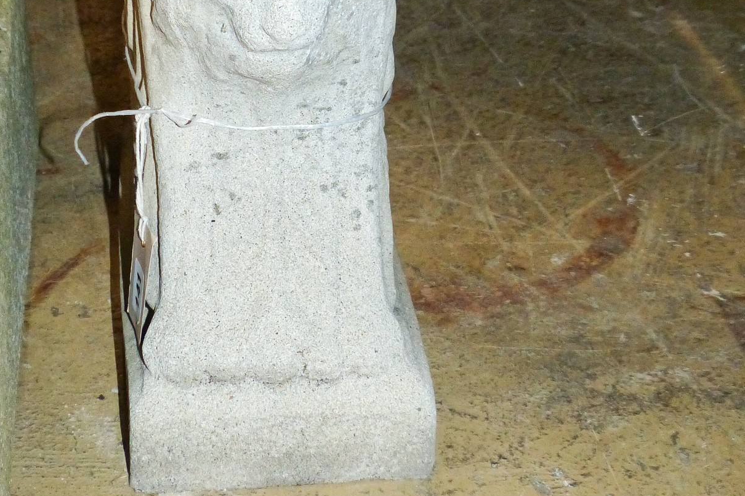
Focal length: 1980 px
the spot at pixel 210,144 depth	114 cm.
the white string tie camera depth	112 cm.
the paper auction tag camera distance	124 cm.
